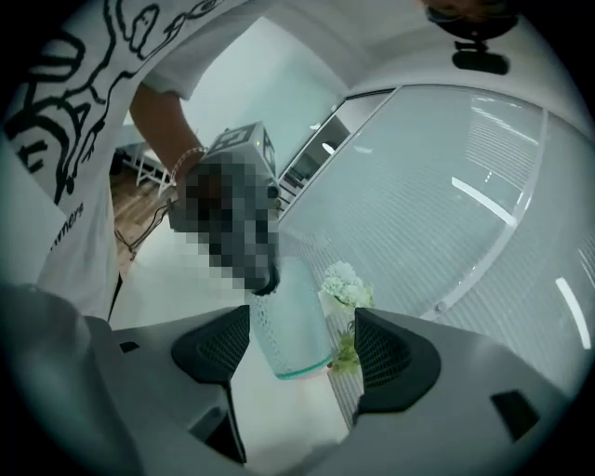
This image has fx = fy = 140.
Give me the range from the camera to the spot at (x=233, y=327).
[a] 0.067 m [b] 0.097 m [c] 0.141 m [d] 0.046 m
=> [a] 0.067 m
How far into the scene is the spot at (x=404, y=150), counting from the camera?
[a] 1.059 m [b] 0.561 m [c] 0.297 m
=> [b] 0.561 m
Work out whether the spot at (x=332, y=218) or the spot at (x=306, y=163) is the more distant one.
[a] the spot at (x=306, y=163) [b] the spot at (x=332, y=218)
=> [a] the spot at (x=306, y=163)
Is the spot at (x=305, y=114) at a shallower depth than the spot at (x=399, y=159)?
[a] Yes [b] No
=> [b] No
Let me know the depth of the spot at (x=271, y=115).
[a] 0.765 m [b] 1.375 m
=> [b] 1.375 m
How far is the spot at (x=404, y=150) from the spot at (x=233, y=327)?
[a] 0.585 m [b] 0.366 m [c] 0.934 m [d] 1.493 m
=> [c] 0.934 m
